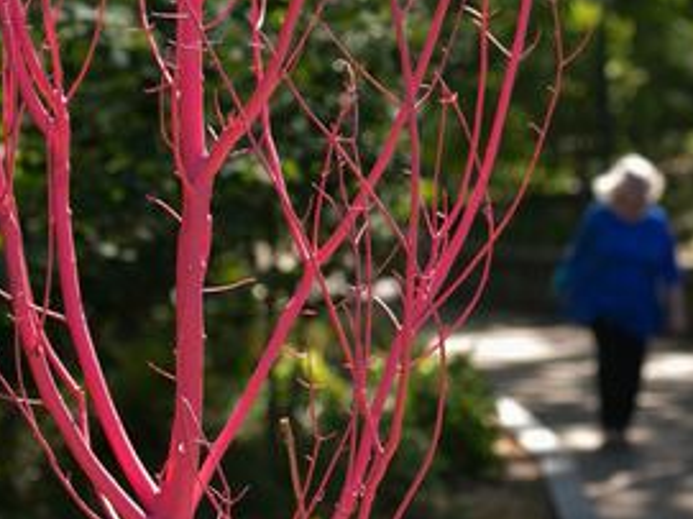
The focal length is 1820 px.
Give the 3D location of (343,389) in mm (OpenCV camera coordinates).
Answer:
(-12, 653, 9153)

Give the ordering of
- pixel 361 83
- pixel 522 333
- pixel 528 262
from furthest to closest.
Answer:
pixel 528 262, pixel 522 333, pixel 361 83

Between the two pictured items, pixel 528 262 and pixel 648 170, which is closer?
pixel 648 170

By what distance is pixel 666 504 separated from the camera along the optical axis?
337 inches

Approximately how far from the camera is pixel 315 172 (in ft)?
21.7

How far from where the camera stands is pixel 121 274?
21.5ft

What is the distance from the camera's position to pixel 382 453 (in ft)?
7.69

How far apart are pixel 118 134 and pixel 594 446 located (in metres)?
4.71

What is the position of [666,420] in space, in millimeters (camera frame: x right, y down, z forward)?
(2054, 1034, 11686)

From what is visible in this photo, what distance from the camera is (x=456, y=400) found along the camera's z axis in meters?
9.12

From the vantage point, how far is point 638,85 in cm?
2586

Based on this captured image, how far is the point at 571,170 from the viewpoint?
27517 mm

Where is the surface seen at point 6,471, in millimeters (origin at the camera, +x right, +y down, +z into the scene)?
(-1507, 939, 8129)

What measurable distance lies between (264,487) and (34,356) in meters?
4.50

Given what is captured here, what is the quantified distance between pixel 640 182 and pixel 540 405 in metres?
3.53

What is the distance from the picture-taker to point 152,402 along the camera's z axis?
28.5 ft

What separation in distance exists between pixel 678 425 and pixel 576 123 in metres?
14.7

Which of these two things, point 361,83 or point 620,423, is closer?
point 361,83

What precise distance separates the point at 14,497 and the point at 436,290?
20.3 ft

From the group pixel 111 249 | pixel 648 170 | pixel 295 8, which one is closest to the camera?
pixel 295 8

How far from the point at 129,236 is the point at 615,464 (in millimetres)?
4093

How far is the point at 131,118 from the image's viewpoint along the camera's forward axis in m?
6.81

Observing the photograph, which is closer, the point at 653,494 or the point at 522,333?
the point at 653,494
